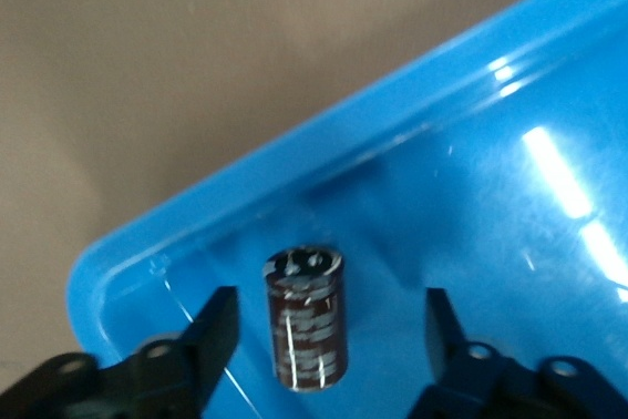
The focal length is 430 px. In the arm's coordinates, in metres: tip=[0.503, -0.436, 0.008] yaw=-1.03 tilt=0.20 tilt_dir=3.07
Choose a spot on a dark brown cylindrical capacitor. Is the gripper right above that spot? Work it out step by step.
Dark brown cylindrical capacitor: pixel (307, 320)
Where the gripper would land: (331, 320)
Offset right in the picture ≈ -0.002 m
Offset up in the picture ≈ 0.018 m
Picture right, in the arm's axes = (cos(yaw), sin(yaw)) = (cos(-1.03), sin(-1.03)) = (0.515, -0.857)
Picture up, in the arm's axes = (-sin(yaw), cos(yaw)) = (0.857, 0.515)
Move = offset right × picture right + offset up × picture up = -0.002 × (0.515, -0.857) + 0.018 × (0.857, 0.515) = (0.014, 0.011) m
New position = tip + move = (0.503, -0.436) + (0.014, 0.011) = (0.517, -0.425) m
Distance to move = √(0.014² + 0.011²) = 0.018 m
Lined up (within 0.02 m)? 0.018 < 0.02, so yes
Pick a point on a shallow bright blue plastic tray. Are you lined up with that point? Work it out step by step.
Shallow bright blue plastic tray: pixel (465, 109)
Where the gripper would land: (331, 320)
Offset right in the picture ≈ 0.049 m
Offset up in the picture ≈ 0.079 m
Picture right, in the arm's axes = (cos(yaw), sin(yaw)) = (cos(-1.03), sin(-1.03)) = (0.515, -0.857)
Picture up, in the arm's axes = (-sin(yaw), cos(yaw)) = (0.857, 0.515)
Move = offset right × picture right + offset up × picture up = 0.049 × (0.515, -0.857) + 0.079 × (0.857, 0.515) = (0.093, -0.001) m
New position = tip + move = (0.503, -0.436) + (0.093, -0.001) = (0.596, -0.437) m
Distance to move = √(0.093² + (-0.001)²) = 0.093 m
Lined up (within 0.02 m)? 0.093 ≥ 0.02, so no
